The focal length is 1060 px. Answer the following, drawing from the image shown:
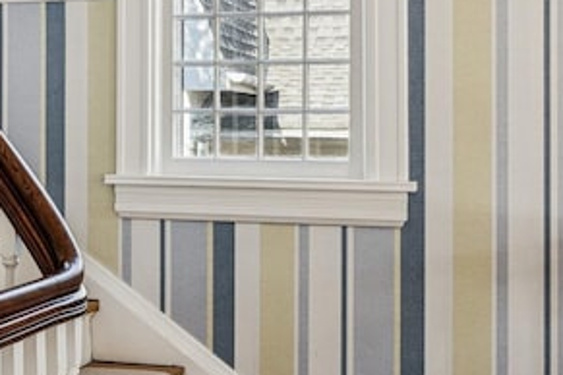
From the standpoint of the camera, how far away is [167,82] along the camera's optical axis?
3.47 meters

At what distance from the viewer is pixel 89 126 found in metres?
3.49

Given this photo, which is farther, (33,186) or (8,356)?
(33,186)

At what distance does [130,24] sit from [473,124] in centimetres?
112

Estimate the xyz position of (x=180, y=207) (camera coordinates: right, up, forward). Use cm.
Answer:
(-33, -7, 342)

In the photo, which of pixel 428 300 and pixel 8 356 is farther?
pixel 428 300

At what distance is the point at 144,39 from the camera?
3.41 meters

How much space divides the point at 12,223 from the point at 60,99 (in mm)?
1194

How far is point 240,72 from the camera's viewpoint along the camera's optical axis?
3.47m

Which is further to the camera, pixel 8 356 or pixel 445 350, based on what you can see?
pixel 445 350

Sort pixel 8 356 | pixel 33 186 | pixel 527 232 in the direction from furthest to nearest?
pixel 527 232
pixel 33 186
pixel 8 356

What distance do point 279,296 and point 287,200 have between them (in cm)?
31

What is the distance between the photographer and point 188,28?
11.5ft

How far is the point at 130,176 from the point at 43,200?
1081 millimetres

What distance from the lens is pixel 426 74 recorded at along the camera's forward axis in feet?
10.8

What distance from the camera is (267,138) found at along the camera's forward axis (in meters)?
3.47

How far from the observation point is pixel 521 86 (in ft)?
10.6

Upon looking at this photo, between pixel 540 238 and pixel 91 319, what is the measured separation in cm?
144

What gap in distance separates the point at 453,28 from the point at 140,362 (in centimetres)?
145

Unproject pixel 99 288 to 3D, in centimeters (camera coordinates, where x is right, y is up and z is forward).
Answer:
(-60, -34, 348)

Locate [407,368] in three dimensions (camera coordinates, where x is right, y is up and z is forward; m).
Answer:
(0.38, -0.55, 3.33)

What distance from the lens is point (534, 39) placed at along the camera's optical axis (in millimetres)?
3223

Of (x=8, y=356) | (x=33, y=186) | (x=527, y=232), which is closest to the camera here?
(x=8, y=356)
